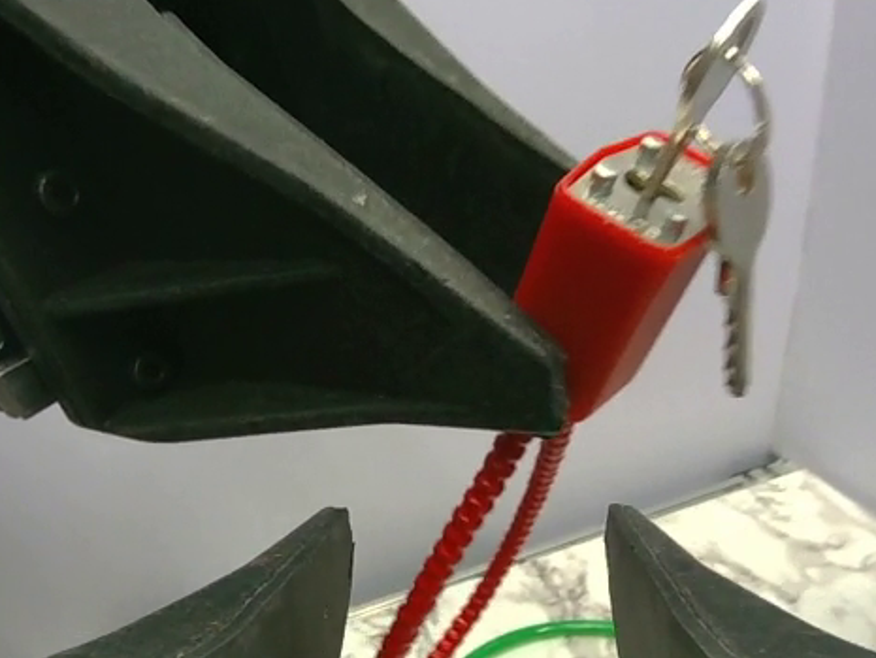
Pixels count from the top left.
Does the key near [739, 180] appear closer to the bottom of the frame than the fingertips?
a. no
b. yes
a
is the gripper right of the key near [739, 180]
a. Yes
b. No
b
